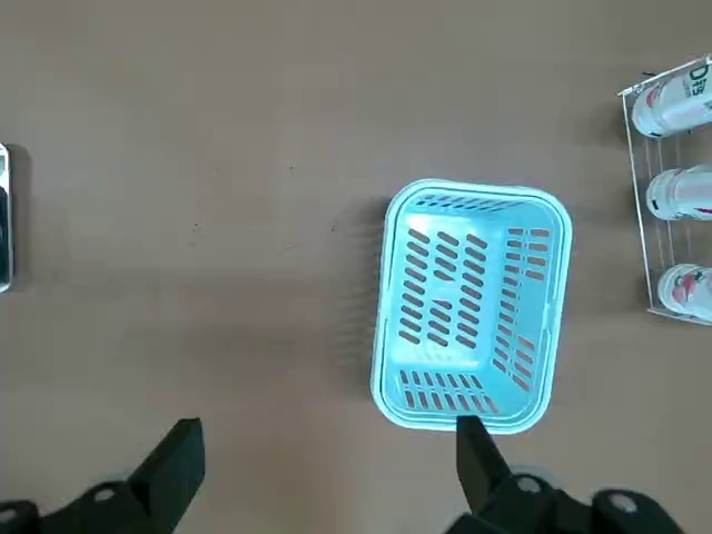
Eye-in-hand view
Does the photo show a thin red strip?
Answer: no
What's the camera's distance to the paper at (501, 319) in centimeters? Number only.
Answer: paper not visible
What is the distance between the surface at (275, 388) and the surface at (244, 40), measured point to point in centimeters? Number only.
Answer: 48.7
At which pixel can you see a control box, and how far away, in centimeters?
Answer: can't see any control box
